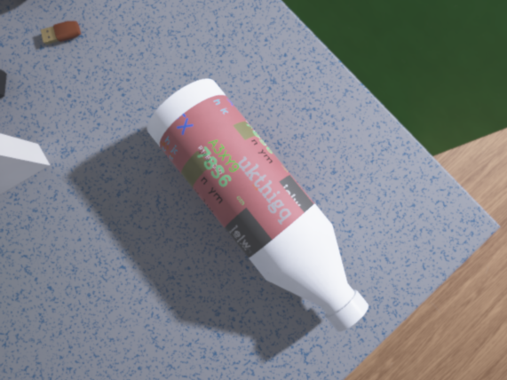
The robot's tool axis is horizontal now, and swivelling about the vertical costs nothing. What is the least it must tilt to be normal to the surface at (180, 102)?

86°

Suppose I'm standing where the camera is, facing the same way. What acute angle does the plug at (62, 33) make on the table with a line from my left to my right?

16°

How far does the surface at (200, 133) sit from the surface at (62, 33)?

17.0 centimeters

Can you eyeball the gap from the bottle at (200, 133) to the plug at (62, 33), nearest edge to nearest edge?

11.6 centimeters

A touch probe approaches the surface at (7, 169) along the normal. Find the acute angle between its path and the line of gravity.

90°

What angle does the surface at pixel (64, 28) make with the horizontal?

1°

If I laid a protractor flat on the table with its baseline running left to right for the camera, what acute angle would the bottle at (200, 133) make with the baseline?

51°

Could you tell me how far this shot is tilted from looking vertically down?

6°

